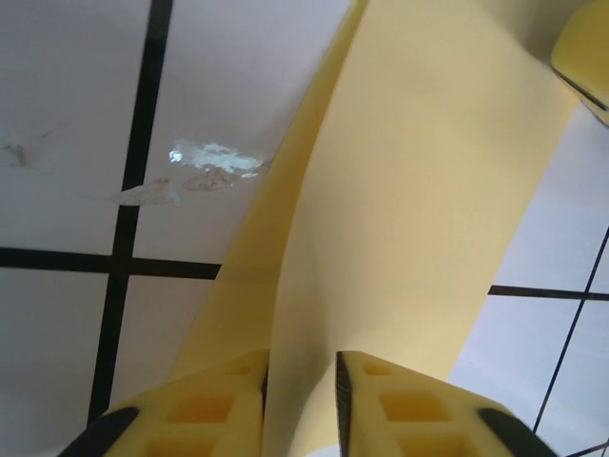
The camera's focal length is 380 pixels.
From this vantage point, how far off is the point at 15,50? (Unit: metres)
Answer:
0.063 meters
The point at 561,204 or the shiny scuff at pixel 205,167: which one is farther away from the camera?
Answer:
the point at 561,204
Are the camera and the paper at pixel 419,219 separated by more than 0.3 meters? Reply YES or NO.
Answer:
NO
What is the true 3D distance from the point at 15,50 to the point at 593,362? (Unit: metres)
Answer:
0.265 meters
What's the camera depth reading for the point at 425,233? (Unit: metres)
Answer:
0.111 meters
